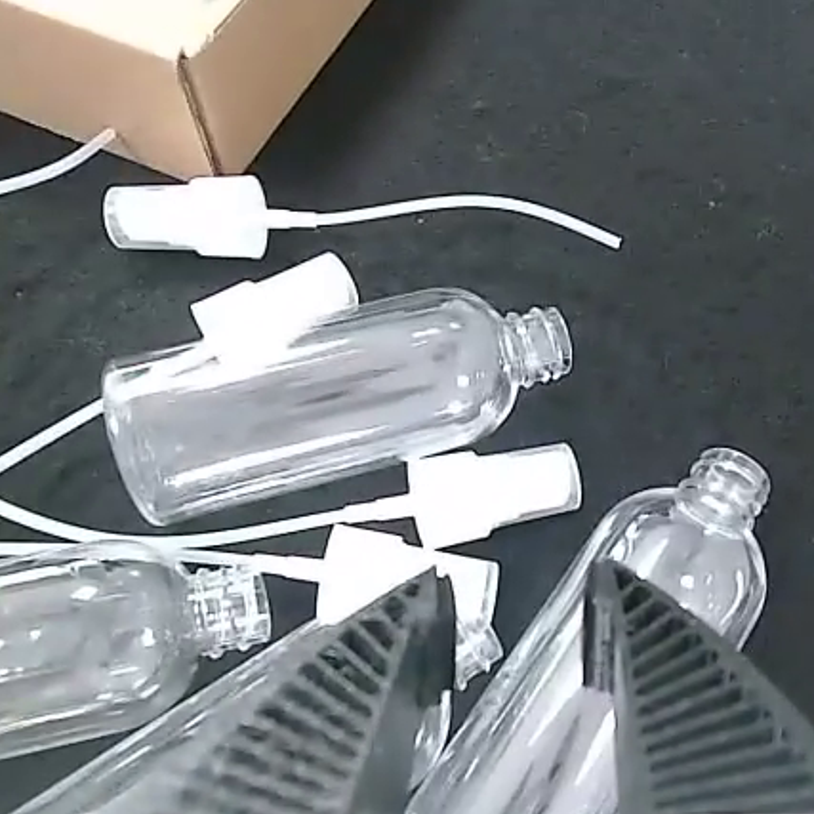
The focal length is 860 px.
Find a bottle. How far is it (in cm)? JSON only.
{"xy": [218, 426], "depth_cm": 20.9}
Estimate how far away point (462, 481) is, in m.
0.21
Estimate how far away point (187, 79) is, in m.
0.23
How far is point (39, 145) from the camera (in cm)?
26.5
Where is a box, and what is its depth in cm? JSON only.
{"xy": [193, 77], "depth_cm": 23.0}
